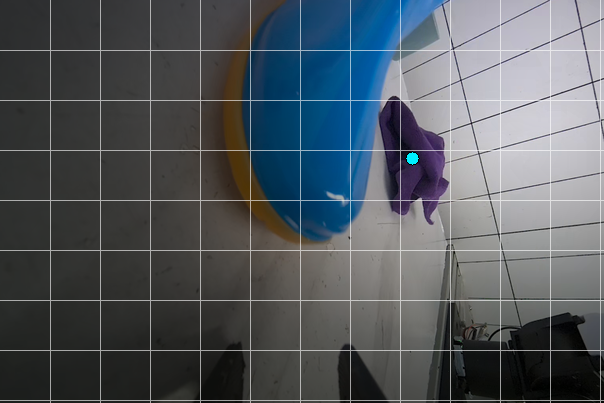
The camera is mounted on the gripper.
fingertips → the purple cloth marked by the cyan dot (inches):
11.0
